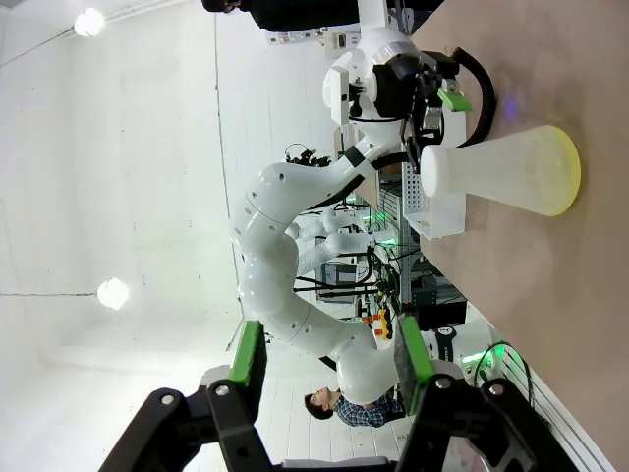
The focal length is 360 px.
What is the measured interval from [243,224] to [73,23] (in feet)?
17.273

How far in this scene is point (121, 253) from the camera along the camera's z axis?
14.899 feet

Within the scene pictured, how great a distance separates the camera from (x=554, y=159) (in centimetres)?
31.1

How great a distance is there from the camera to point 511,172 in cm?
28.9

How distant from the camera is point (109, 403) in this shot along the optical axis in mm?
3309

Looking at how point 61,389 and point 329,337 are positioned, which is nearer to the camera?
point 329,337

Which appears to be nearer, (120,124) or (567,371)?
(567,371)

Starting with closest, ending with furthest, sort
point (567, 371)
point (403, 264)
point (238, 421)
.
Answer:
point (238, 421), point (567, 371), point (403, 264)

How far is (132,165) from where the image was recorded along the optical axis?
4.263 metres

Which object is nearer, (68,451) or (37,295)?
(68,451)

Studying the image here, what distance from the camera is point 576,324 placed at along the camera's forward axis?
1.065 feet

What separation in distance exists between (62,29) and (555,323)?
584.6cm

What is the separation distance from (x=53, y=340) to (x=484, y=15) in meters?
5.845

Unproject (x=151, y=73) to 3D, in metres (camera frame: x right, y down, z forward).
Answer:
(-2.148, -2.198, 3.985)

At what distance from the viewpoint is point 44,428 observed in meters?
2.786

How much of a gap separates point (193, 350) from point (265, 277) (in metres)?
4.085

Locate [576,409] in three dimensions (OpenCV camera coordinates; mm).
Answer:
(305, 197, 304)

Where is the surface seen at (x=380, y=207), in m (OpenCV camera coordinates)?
(0.398, -0.204, 2.162)

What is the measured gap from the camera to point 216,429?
0.093 m

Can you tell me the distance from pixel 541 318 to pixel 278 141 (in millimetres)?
4275

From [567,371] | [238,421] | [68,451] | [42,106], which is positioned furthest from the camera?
[42,106]

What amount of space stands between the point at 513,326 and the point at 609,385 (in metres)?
0.223

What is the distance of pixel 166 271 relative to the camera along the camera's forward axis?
184.95 inches
